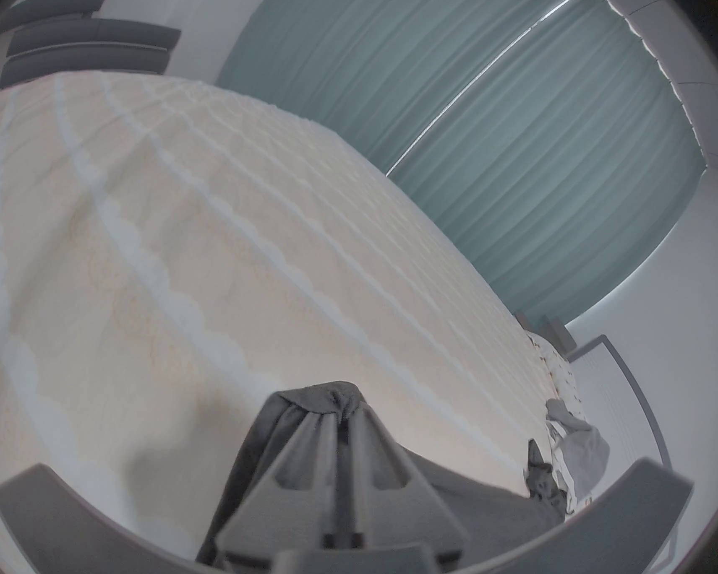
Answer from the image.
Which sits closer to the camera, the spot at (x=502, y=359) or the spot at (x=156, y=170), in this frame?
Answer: The spot at (x=156, y=170)
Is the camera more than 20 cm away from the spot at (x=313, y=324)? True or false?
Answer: False
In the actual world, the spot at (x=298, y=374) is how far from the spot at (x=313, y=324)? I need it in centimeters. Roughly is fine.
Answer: 4 cm
